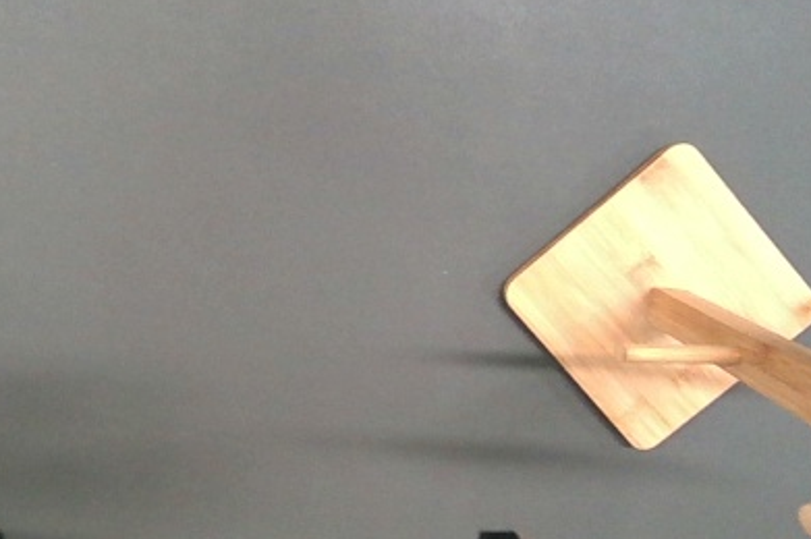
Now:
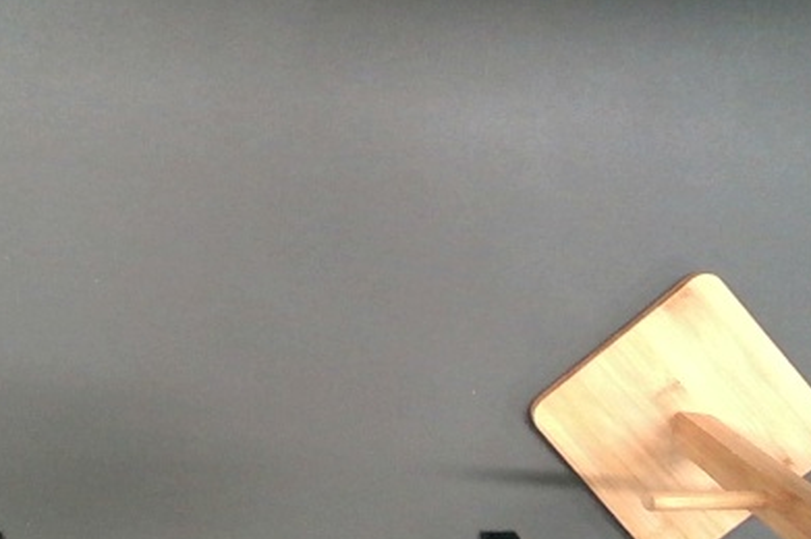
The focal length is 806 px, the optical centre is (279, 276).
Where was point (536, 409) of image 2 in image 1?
[509, 289]
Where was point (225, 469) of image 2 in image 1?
[192, 358]
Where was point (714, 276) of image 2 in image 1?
[690, 146]
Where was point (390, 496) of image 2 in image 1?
[362, 381]
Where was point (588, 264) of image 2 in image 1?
[561, 137]
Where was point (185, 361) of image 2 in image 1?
[149, 247]
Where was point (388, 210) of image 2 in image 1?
[356, 83]
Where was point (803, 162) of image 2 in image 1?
[783, 26]
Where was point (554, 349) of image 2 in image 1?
[528, 226]
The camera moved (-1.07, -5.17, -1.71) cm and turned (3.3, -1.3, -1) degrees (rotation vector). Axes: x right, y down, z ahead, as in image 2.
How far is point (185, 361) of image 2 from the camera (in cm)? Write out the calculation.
In image 1: (149, 247)
Lens distortion: small
Without the rotation = (149, 247) rotated by (-3.3, 1.3, 1) degrees = (168, 291)
Shift in y = 291 - 361 = -70 px
Pixels from centre = 291 - 276 = 15 px
Depth = (focal length · move down - pixels from centre · move ahead) / shift = (806 · (-5.17) - 15 · (-1.71)) / (-70) = (-4167.02 - (-25.65)) / (-70) = -4141.37 / (-70) = 59.2 cm
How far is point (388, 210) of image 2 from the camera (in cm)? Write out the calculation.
In image 1: (356, 83)
Lens distortion: small
Without the rotation = (356, 83) rotated by (-3.3, 1.3, 1) degrees = (376, 133)
Shift in y = 133 - 210 = -77 px
Pixels from centre = 133 - 276 = -143 px
Depth = (focal length · move down - pixels from centre · move ahead) / shift = (806 · (-5.17) - (-143) · (-1.71)) / (-77) = (-4167.02 - 244.53) / (-77) = -4411.55 / (-77) = 57.3 cm
